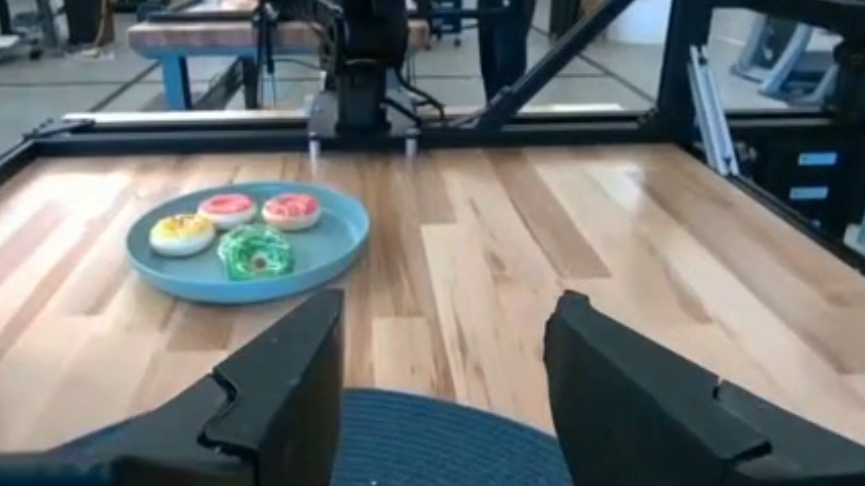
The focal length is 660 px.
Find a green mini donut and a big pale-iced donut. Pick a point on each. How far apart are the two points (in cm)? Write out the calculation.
Green mini donut: at (258, 258), depth ≈ 49.0 cm
Big pale-iced donut: at (290, 213), depth ≈ 55.8 cm
Gap in the image plane ≈ 3.6 cm
Depth gap = 55.8 − 49.0 = 6.8 cm
Distance = √(gap in the image plane² + depth gap²) = √(3.6² + 6.8²) = 7.7 cm
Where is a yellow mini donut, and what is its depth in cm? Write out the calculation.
Location: (184, 229)
Edges: (149, 235), (215, 235)
Size in the image = 215 − 149 = 66 px
Real size ≈ 5.0 cm
Distance = focal length × real size ÷ size in the image = 660 × 5.0 ÷ 66 = 50.0 cm
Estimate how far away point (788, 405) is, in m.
0.356
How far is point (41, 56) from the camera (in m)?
4.753
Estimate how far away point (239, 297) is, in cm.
45.5
